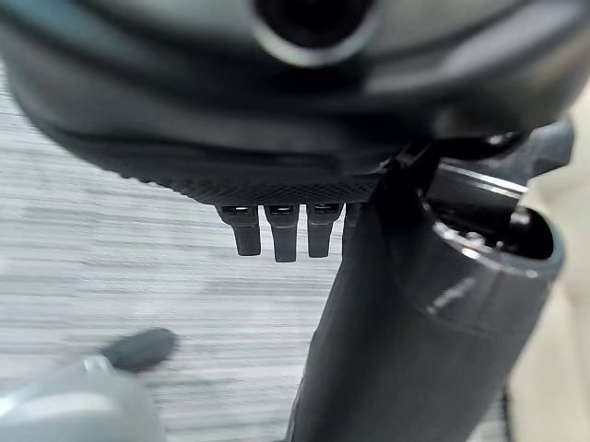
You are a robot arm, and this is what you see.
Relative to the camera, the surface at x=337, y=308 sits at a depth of 3.1 inches.
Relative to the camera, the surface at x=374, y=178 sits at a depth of 3.1 inches.
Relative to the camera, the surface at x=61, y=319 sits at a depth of 19.5 inches.
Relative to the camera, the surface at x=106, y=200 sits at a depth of 21.7 inches.
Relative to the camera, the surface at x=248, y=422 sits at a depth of 20.9 inches.
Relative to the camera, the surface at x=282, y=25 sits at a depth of 1.7 inches.
